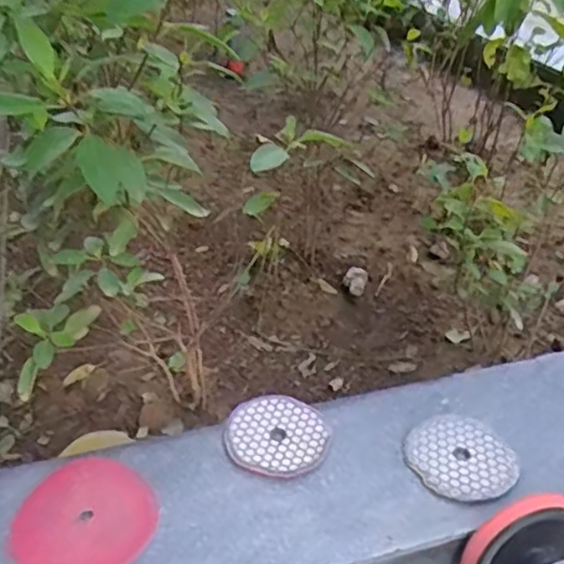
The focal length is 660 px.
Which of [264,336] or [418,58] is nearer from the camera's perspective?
[264,336]

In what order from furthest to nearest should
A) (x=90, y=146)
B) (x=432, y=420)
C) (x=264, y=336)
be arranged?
1. (x=264, y=336)
2. (x=432, y=420)
3. (x=90, y=146)

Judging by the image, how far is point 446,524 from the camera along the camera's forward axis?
0.470m

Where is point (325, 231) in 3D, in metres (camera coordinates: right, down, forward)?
(0.063, -0.073, 0.958)

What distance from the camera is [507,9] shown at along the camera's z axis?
2.602ft

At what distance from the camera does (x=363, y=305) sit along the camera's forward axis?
33.34 inches

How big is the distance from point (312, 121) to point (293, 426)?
0.997 metres

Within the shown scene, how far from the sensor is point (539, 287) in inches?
34.51

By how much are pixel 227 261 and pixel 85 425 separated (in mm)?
342

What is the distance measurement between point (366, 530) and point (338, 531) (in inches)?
0.80

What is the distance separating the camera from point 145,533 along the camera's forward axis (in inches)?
17.98

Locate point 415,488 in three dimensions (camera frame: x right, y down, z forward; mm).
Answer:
(100, 154, 494)

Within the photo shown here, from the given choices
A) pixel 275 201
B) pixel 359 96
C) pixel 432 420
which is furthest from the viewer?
pixel 359 96

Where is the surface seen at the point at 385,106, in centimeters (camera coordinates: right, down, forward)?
(22.6, -38.2, 144.0)

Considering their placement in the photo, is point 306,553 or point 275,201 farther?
point 275,201

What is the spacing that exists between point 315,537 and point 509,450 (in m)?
0.177

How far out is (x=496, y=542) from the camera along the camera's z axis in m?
0.457

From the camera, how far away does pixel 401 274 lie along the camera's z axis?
89.0cm

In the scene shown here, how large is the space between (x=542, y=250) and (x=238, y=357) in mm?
479

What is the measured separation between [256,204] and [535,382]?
22.46 inches

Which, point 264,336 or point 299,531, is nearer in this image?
point 299,531

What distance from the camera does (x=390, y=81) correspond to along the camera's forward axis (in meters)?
1.441

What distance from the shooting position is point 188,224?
102.1 cm
